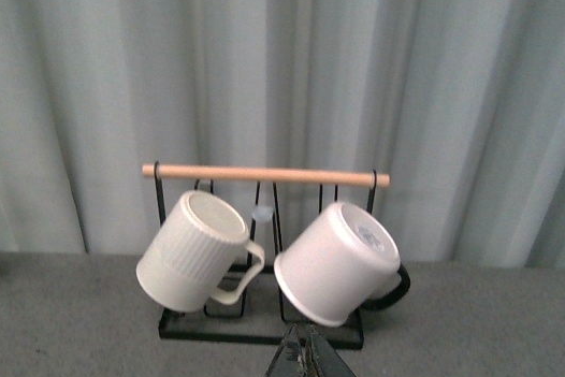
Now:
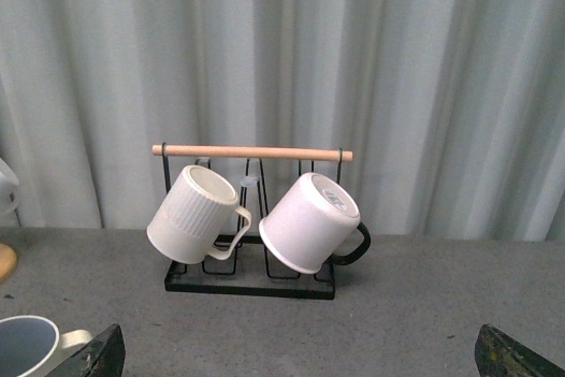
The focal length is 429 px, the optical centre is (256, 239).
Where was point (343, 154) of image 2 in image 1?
[377, 178]
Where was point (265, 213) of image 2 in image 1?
[280, 244]
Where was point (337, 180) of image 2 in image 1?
[369, 209]
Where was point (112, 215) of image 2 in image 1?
[97, 237]
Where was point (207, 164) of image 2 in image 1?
[210, 187]
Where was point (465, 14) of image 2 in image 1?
[523, 4]
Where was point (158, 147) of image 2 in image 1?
[149, 168]
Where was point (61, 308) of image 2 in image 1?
[33, 364]
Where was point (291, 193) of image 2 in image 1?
[316, 229]
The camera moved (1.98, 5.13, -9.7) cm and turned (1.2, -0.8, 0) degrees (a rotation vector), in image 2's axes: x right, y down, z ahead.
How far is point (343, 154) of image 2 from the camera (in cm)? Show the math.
Match in image 1: (377, 178)
Lens distortion: small
Corrected for the turn = (377, 178) rotated by (-1.2, 0.8, 0) degrees = (383, 187)
Parallax in x = 383 - 343 = 40 px
Pixels from centre = 383 - 256 = 127 px
Depth = (focal length * move right - pixels from centre * move ahead) / parallax = (429 * 1.98 - 127 * (-9.7)) / 40 = (849.42 - (-1231.9)) / 40 = 2081.32 / 40 = 52.0 cm
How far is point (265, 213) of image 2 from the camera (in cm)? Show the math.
Match in image 1: (280, 244)
Lens distortion: small
Corrected for the turn = (280, 244) rotated by (-1.2, 0.8, 0) degrees = (286, 253)
Parallax in y = 253 - 213 = 40 px
Pixels from centre = 253 - 239 = 14 px
Depth = (focal length * move down - pixels from centre * move ahead) / parallax = (429 * 5.13 - 14 * (-9.7)) / 40 = (2200.77 - (-135.8)) / 40 = 2336.57 / 40 = 58.4 cm
